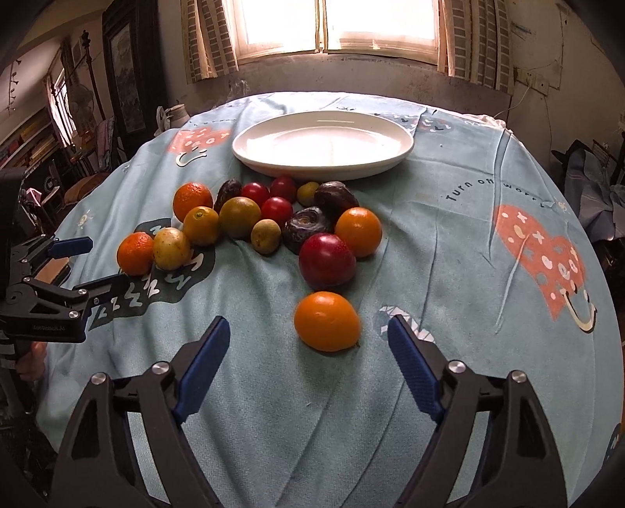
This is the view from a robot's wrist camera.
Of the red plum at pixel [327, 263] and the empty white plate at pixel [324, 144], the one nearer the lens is the red plum.
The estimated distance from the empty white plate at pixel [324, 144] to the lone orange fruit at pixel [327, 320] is twenty-nine centimetres.
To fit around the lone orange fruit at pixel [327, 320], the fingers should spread four centimetres.
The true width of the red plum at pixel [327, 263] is four centimetres.
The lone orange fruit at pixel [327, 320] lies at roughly thirteen centimetres from the camera.
